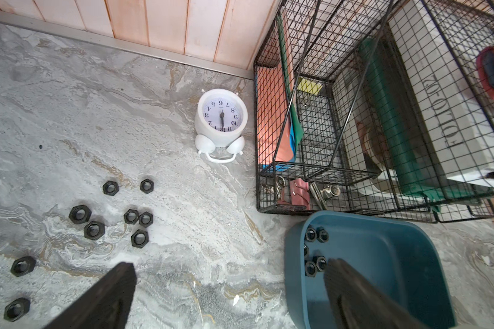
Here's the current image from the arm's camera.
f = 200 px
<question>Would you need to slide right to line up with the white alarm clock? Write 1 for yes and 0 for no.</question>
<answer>0</answer>
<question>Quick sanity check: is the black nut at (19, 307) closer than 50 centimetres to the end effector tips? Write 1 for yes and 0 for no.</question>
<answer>1</answer>
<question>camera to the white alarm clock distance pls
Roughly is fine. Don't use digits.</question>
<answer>thirty-four centimetres</answer>
